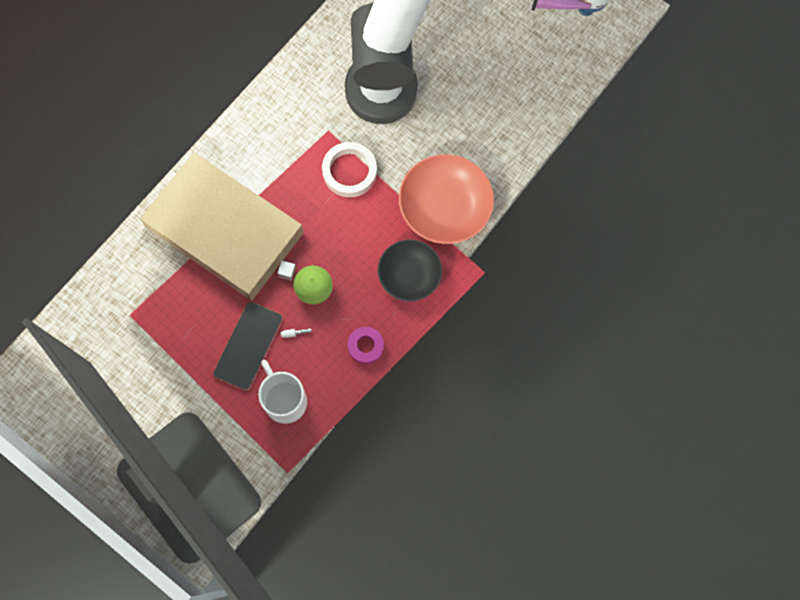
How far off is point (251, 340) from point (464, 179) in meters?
0.498

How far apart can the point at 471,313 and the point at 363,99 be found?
77.2 cm

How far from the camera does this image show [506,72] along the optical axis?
1.900 m

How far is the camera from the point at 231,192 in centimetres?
176.9

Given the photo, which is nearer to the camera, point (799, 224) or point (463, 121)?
point (463, 121)

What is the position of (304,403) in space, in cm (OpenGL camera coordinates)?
(-16.5, -17.9, -167.6)

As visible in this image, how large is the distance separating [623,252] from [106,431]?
156.8cm

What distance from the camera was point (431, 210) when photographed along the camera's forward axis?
1.817m

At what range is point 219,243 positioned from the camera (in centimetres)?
174.3

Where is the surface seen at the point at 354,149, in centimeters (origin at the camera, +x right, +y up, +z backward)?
(-8.6, 28.3, -182.5)

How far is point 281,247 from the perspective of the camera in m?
1.744

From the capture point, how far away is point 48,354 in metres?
1.321

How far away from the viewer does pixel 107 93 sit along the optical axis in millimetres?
2567

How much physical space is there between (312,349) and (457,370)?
72.6 centimetres

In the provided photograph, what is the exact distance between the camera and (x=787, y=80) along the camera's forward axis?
263.3 cm

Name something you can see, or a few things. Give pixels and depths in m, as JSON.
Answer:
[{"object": "mug", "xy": [282, 396], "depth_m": 1.719}, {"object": "monitor", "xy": [187, 461], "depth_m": 1.680}]

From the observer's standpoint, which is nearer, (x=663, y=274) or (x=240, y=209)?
(x=240, y=209)
